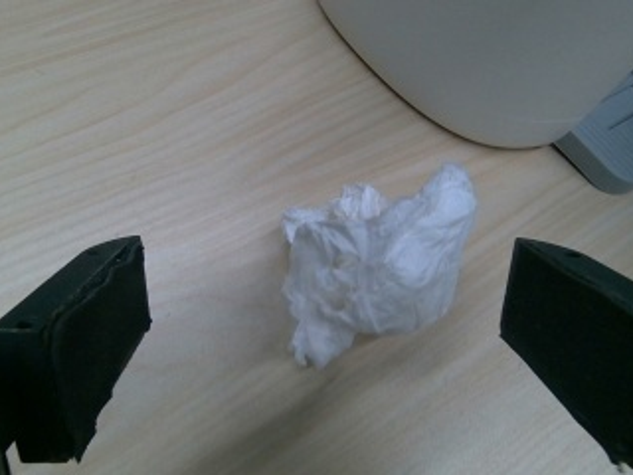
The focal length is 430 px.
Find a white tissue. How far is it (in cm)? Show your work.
Location: (374, 250)
Opposite edges: (286, 295), (471, 221)
Size in pixels = √((471 − 286)² + (295 − 221)²) = 199 px
Physical size ≈ 5.9 cm
Distance from the camera = focal length × physical size / size in pixels = 430 × 5.9 / 199 = 12.7 cm
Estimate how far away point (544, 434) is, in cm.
14.1
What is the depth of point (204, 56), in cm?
21.6
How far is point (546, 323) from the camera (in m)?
0.081
